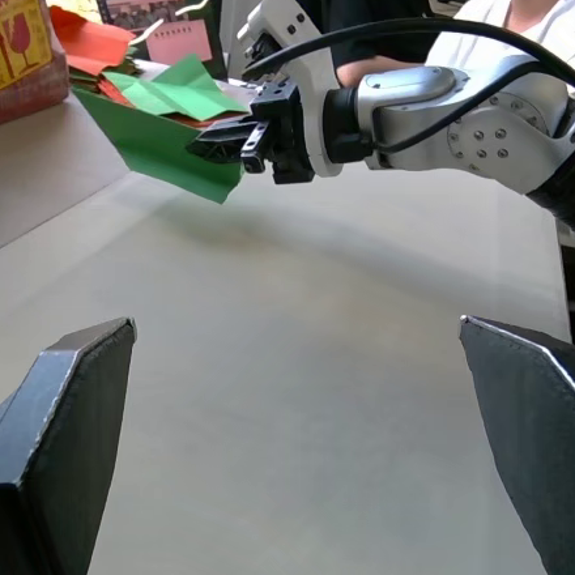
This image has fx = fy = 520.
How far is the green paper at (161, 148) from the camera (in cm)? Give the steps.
Actual size ≈ 12.3 cm
Endpoints: (98, 124), (239, 178)
Apparent size = √((239 − 98)² + (178 − 124)²) = 151 px
Depth = focal length × actual size ÷ apparent size = 520 × 12.3 ÷ 151 = 42.4 cm
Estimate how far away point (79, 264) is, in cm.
34.7
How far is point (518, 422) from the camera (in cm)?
8.3
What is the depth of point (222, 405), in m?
0.262
